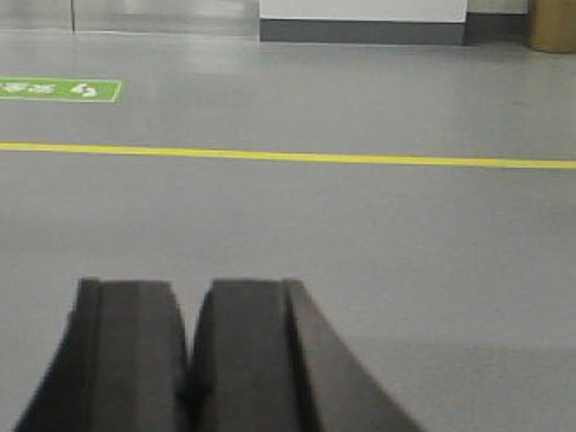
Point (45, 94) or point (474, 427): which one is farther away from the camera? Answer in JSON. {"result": "point (45, 94)"}
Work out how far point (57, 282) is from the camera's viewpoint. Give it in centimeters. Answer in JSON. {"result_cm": 194}
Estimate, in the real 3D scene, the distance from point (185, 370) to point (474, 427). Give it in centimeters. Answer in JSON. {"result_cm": 157}
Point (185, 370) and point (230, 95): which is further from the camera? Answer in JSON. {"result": "point (230, 95)"}
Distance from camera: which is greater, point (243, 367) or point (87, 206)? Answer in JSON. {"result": "point (87, 206)"}
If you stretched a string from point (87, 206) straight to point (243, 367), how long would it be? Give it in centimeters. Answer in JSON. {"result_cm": 226}
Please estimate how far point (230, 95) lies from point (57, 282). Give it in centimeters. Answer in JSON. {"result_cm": 143}
